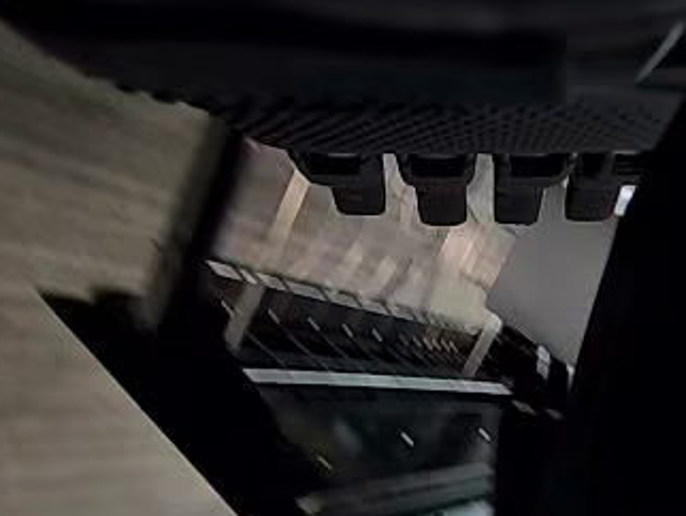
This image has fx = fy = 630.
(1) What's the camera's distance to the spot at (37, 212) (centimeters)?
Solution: About 79.3 cm.
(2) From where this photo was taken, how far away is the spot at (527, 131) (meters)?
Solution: The camera is 0.066 m from the spot at (527, 131).
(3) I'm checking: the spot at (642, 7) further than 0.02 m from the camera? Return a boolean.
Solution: true
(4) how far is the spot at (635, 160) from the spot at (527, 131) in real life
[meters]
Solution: 0.034 m
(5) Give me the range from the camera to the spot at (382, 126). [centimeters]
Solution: Its depth is about 7.4 cm.
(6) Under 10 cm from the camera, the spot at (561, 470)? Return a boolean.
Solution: true
